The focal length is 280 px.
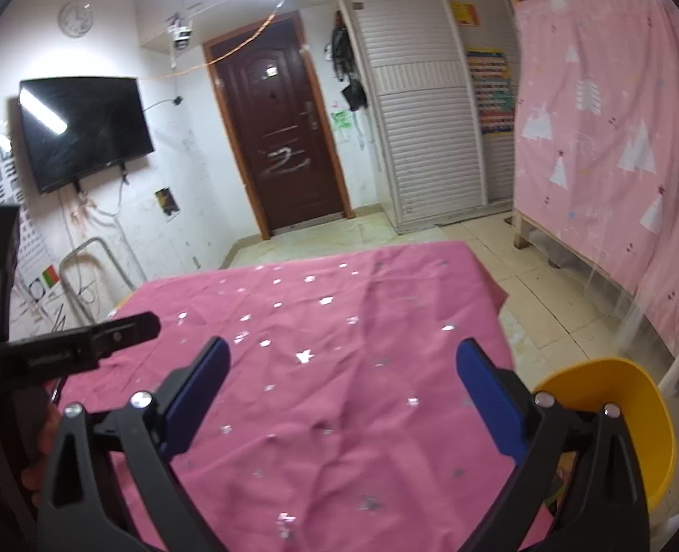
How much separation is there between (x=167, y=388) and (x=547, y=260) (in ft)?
5.870

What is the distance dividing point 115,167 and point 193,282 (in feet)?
4.364

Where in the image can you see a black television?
(84, 130)

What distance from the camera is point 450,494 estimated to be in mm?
109

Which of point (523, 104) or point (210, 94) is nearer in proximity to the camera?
point (523, 104)

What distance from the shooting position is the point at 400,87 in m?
1.510

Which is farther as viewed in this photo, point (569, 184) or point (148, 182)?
point (148, 182)

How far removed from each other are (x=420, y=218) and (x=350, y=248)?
0.574 m

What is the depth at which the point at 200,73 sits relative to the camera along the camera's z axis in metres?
1.795

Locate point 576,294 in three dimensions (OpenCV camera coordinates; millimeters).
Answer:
(1197, 107, 1046)

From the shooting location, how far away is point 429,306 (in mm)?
246

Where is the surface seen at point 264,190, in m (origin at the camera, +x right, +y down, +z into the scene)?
(-0.703, -0.786, 2.471)

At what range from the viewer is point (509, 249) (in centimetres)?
153.5

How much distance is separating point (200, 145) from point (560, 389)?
2.778 meters

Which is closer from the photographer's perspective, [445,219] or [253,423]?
[253,423]

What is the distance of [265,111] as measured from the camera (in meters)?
2.109

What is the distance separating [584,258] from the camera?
0.915 meters

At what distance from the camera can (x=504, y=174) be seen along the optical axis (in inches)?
72.91
